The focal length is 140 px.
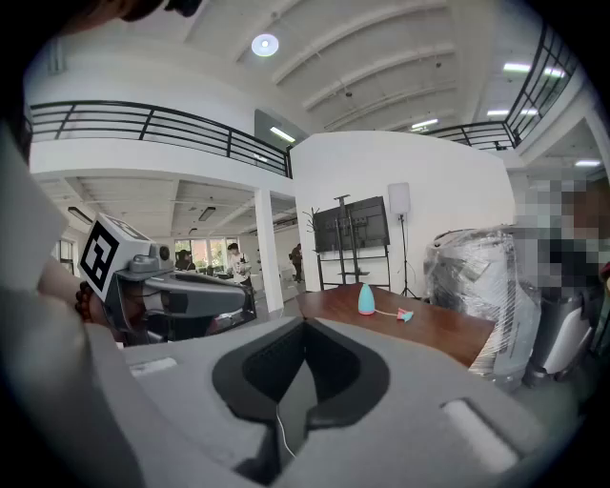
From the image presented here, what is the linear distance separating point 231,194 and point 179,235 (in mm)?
3014

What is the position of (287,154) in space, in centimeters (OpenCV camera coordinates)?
(-46.0, -217.2, 311.4)

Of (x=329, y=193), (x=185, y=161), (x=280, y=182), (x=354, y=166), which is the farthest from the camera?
(x=280, y=182)

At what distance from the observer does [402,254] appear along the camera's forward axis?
1726 millimetres

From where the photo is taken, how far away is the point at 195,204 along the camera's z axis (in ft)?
8.774

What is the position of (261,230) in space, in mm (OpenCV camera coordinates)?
(-780, -261, 2433)

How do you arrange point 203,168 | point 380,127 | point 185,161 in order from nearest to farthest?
1. point 185,161
2. point 203,168
3. point 380,127

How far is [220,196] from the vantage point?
2.792 metres

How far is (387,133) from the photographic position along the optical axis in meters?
1.777

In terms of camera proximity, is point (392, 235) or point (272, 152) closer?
point (392, 235)

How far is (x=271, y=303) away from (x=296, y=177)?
2.542 meters

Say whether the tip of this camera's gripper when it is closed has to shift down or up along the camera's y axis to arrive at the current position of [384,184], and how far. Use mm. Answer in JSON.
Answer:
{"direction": "up", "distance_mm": 939}

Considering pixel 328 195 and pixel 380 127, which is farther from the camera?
pixel 380 127

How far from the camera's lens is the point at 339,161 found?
226.6cm

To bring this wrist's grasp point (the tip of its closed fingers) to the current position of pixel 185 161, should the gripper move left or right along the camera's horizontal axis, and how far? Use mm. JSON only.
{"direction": "left", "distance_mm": 1656}

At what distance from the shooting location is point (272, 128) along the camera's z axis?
3139 millimetres

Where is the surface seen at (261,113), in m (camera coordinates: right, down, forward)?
(-1.083, -3.173, 2.676)

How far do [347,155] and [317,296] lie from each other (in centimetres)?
232.1

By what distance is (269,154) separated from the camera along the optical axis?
2.875 metres

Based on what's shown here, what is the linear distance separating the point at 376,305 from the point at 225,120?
3.483 meters

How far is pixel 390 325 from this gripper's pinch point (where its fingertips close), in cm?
58.0

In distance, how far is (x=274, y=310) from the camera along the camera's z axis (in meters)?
2.397

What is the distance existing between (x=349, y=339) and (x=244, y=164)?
9.126 feet

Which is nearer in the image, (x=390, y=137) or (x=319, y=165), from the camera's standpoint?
(x=390, y=137)

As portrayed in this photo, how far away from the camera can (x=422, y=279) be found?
1590 millimetres

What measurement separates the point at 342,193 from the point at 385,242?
106.4 centimetres

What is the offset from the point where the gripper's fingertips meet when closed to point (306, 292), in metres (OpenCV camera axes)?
(0.005, 0.926, 2.810)
